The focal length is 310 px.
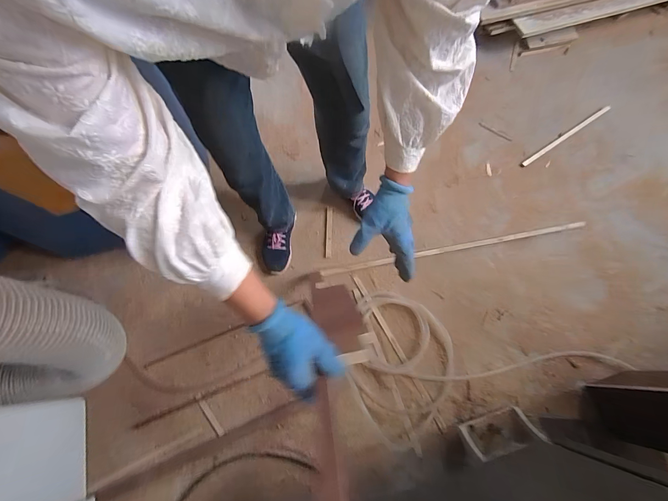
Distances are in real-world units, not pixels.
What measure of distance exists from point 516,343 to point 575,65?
1395 millimetres

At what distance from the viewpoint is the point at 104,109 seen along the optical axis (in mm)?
226

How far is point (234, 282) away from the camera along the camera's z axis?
0.37 metres

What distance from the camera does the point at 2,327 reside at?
566 mm

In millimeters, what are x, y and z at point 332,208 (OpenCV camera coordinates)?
(-5, -160, 1175)

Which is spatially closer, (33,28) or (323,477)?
(33,28)

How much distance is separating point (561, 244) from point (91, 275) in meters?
1.73

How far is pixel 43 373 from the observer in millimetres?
880

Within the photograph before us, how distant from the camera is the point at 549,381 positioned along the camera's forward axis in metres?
0.97

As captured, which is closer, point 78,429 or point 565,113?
point 78,429

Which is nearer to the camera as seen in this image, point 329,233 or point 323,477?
point 323,477

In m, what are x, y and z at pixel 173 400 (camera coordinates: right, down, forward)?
(-0.494, 0.464, 0.951)

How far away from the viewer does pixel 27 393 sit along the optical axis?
0.84 meters

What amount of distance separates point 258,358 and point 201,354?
0.611 feet

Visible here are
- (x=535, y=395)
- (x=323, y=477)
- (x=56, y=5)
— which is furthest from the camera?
(x=535, y=395)

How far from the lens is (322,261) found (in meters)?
1.09

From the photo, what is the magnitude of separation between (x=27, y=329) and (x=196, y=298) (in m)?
0.47

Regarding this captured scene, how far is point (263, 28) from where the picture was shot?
0.27 m

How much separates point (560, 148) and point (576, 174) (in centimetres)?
12.9

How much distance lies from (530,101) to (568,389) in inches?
47.38

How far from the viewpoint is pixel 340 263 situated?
3.564 feet

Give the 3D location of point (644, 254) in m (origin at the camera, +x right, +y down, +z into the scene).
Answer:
(1.100, 0.013, 1.093)

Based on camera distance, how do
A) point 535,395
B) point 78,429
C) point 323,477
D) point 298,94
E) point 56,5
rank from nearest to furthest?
point 56,5 → point 78,429 → point 323,477 → point 535,395 → point 298,94
